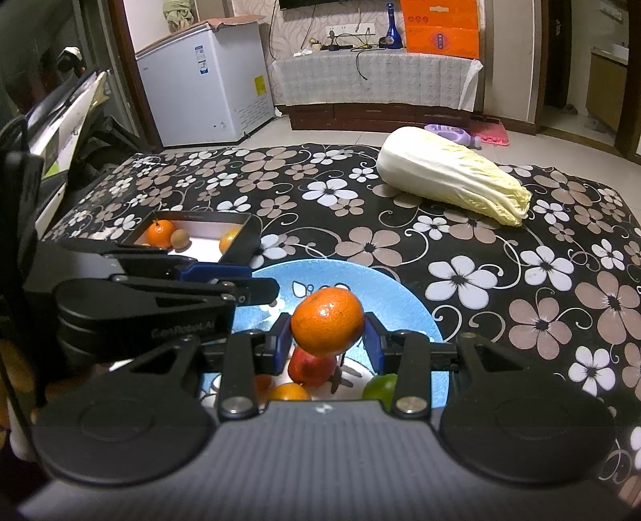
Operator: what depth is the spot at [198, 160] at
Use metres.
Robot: approximately 0.595 m
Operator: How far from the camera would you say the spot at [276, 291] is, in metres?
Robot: approximately 0.207 m
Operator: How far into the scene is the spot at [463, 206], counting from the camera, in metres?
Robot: approximately 0.340 m
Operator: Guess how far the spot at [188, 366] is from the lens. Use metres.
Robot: approximately 0.069 m
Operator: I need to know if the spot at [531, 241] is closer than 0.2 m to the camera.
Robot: no
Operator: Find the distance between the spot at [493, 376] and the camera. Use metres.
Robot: approximately 0.061 m
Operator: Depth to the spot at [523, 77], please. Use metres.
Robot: approximately 1.407 m
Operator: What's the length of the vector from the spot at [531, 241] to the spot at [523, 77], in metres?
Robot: approximately 1.901 m
